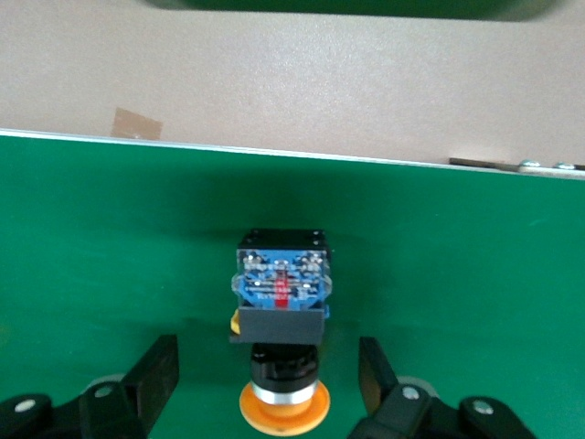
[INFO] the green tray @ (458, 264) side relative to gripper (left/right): right
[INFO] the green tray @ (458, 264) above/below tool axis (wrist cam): 4.2cm up
